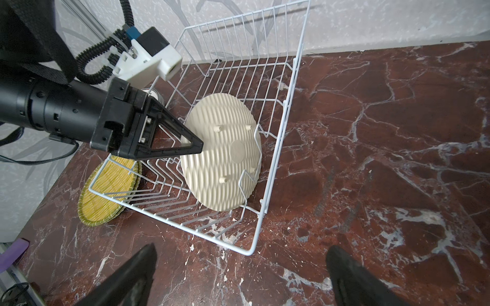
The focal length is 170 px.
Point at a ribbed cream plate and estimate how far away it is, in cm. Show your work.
Location: (220, 120)
Edges: (213, 209), (229, 95)
Size in pixels = sqrt((229 - 213)**2 + (209 - 95)**2) = 115 px
Physical size ~ 17.3 cm
Depth = focal length * physical size / size in pixels = 170 * 17.3 / 115 = 25.6 cm
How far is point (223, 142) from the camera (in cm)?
25.5
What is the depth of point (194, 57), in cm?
63.6
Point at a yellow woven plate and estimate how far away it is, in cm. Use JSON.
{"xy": [97, 209], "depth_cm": 41.9}
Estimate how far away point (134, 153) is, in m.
0.175
